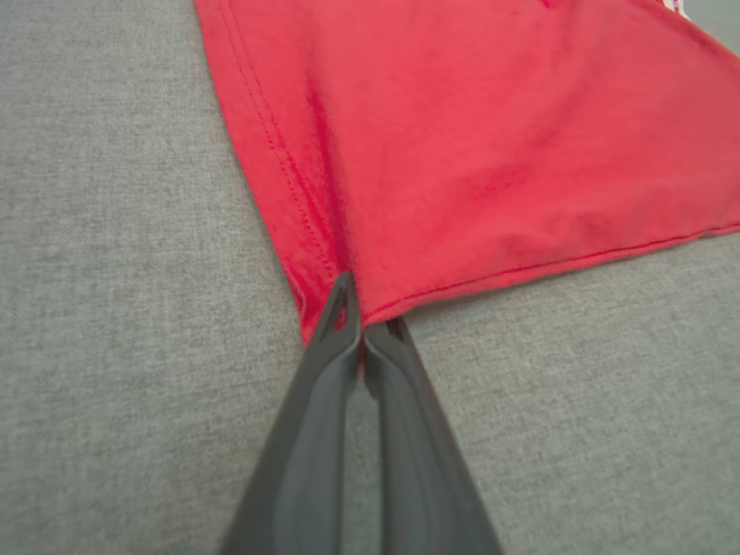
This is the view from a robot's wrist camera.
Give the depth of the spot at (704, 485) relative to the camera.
111 mm, roughly.
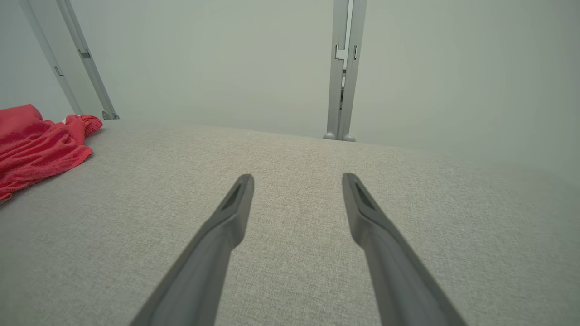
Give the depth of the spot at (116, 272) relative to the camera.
197 mm, roughly.
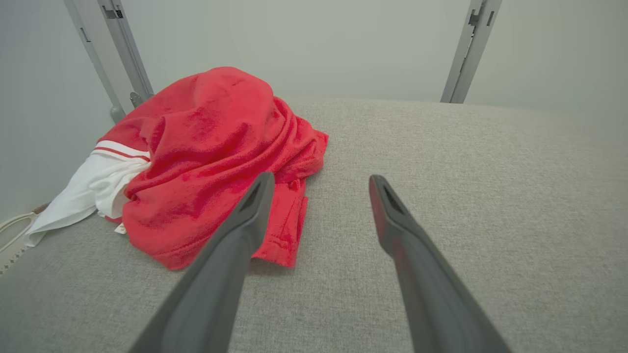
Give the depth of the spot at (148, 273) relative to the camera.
178 mm, roughly.
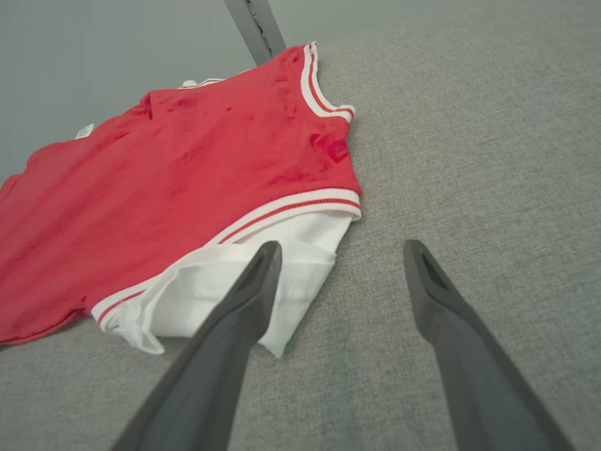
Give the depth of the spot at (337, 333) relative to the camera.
129 mm, roughly.
